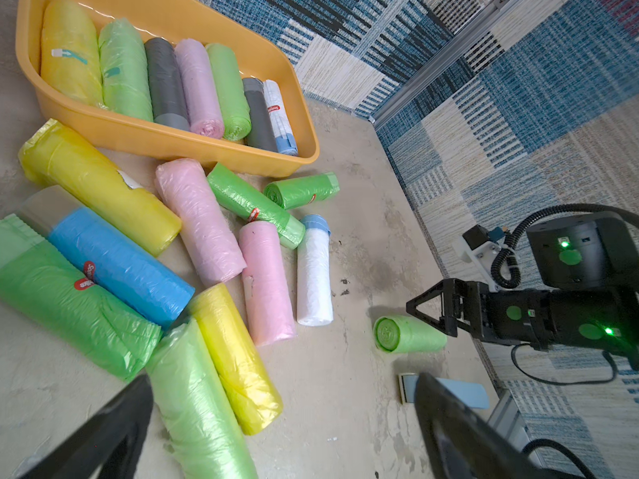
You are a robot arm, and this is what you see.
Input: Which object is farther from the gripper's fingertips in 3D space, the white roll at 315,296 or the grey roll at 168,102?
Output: grey roll
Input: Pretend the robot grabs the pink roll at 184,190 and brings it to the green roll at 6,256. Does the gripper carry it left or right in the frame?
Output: left
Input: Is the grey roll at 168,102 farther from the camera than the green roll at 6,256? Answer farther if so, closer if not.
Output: farther
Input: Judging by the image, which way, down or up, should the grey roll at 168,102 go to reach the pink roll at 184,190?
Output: down
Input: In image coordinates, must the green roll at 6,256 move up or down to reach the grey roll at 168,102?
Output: up
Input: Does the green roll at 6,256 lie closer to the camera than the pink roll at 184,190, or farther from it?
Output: closer
